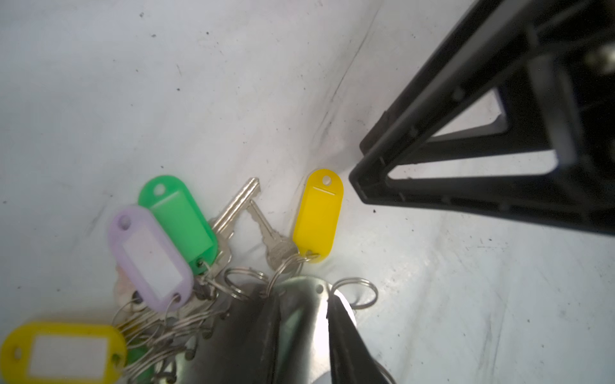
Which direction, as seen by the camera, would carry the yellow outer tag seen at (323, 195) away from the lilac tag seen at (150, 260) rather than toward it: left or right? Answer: right
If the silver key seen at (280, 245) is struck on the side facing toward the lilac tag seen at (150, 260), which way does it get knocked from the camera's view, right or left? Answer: right
